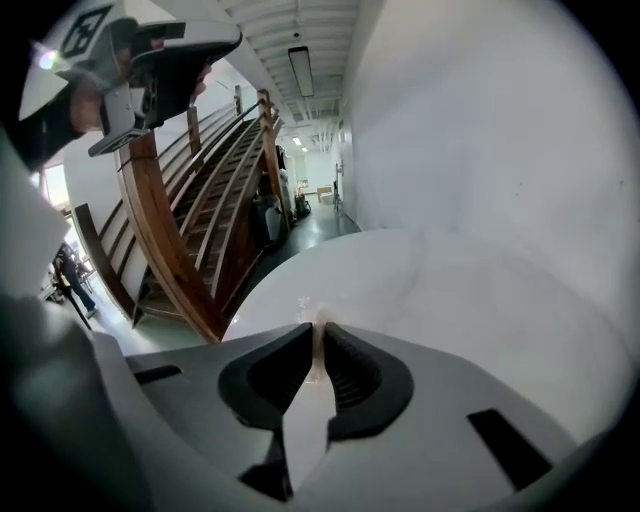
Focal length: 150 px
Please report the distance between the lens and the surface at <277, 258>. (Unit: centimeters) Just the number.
206.2
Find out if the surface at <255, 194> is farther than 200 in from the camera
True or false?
False
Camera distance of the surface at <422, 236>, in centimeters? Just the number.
31.0
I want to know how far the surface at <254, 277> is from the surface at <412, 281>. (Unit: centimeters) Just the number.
179.9
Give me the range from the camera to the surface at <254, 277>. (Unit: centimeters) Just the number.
172.3
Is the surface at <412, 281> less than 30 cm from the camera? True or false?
True
